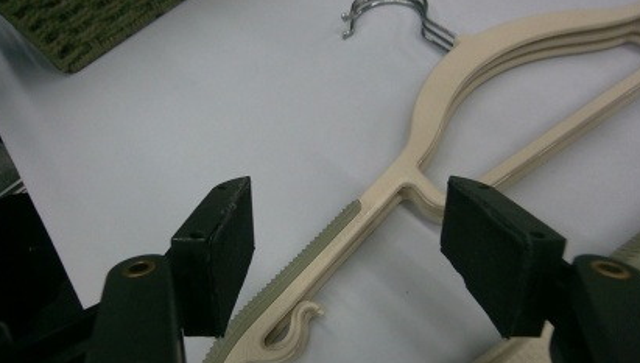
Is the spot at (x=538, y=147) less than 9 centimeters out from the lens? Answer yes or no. No
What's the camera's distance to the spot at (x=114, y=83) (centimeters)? 24.1 centimeters
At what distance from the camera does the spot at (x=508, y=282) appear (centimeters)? 7.1 centimeters
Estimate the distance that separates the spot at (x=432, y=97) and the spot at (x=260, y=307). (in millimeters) 129 millimeters
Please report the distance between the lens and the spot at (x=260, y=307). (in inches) 5.5 inches
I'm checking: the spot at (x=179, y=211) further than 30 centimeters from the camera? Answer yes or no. No
